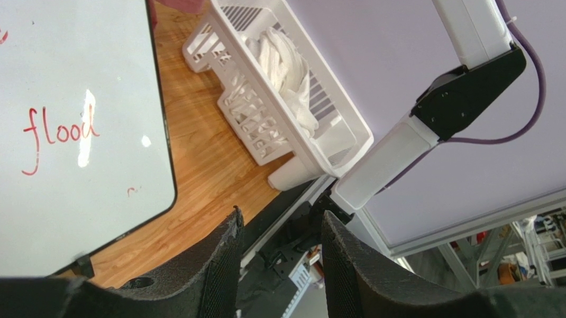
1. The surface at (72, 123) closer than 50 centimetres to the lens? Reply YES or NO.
YES
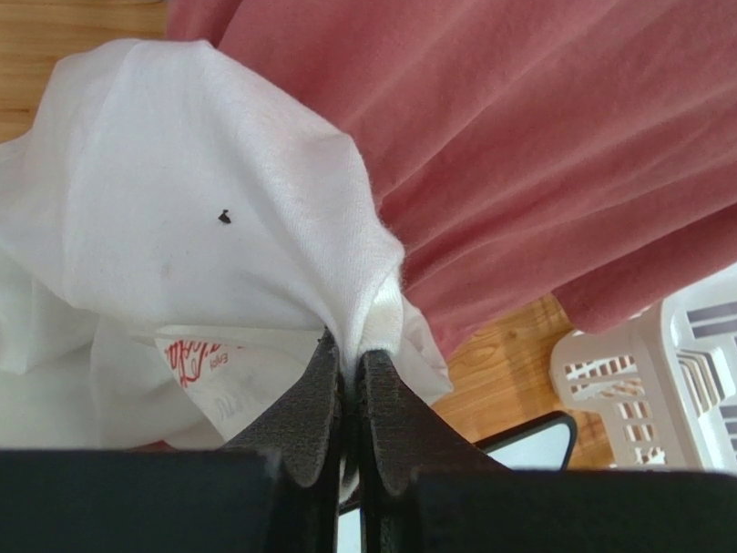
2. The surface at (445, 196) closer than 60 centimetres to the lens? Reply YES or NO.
YES
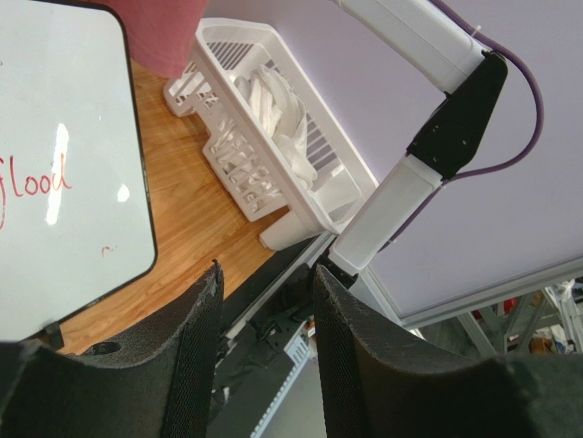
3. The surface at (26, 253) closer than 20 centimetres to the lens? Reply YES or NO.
NO
